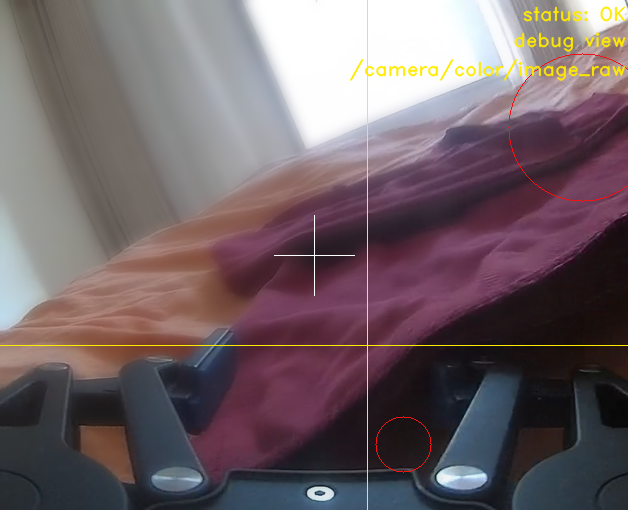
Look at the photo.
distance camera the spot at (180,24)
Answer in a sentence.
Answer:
The depth is 2.62 m.
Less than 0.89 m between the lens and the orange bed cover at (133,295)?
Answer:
Yes.
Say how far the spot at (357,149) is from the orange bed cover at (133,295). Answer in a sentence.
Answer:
I'd say 0.48 m.
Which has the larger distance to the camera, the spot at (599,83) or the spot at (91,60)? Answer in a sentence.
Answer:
It would be the spot at (91,60).
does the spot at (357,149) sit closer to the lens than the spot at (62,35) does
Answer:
Yes.
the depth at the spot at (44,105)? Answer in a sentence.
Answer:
I'd say 2.71 m.
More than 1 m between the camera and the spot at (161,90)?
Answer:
Yes.
